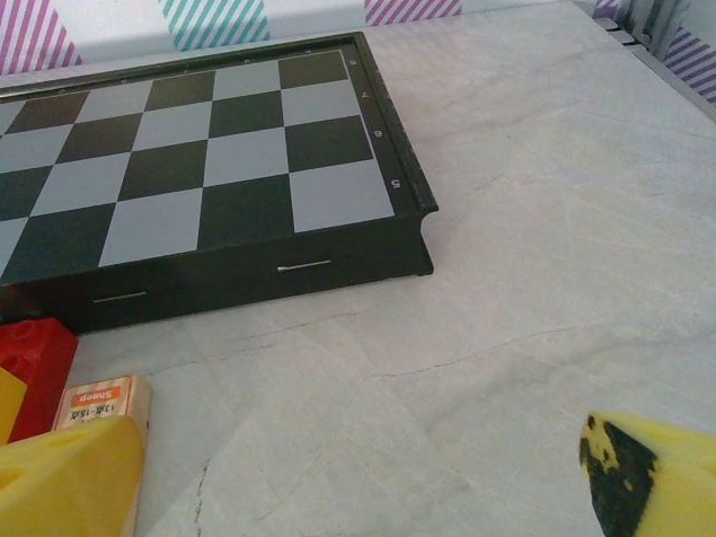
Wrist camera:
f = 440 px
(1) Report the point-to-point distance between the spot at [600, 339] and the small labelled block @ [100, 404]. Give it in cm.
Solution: 19.9 centimeters
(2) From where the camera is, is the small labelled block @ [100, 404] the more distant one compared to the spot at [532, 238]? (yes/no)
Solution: no
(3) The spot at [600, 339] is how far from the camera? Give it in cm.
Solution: 18.3 centimeters
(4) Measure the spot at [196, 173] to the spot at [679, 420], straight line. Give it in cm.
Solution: 22.3 centimeters
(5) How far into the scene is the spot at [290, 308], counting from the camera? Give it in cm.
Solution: 20.4 centimeters
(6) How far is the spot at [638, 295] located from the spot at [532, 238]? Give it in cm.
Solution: 5.2 centimeters
